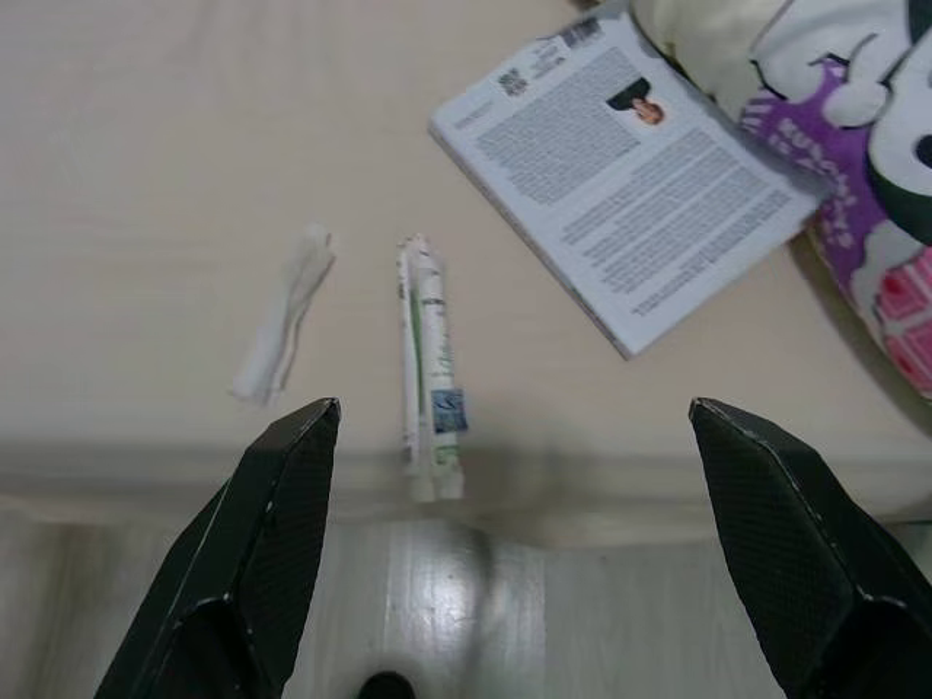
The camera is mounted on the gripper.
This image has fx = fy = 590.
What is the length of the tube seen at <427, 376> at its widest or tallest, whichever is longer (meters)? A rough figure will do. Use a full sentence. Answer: The actual length of the tube seen at <427, 376> is close to 0.15 meters.
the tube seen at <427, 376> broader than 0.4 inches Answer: Yes.
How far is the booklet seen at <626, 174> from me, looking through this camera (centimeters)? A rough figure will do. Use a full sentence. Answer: Along the camera's viewing axis, the booklet seen at <626, 174> is 36 centimeters out.
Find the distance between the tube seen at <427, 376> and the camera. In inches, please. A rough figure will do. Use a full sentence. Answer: Along the camera's viewing axis, the tube seen at <427, 376> is 13 inches out.
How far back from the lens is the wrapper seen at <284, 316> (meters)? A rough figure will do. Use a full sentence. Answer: Along the camera's viewing axis, the wrapper seen at <284, 316> is 0.36 meters out.
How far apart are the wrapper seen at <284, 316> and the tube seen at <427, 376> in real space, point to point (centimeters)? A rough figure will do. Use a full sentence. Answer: Measured in 3D, the distance from the wrapper seen at <284, 316> to the tube seen at <427, 376> is 10 centimeters.
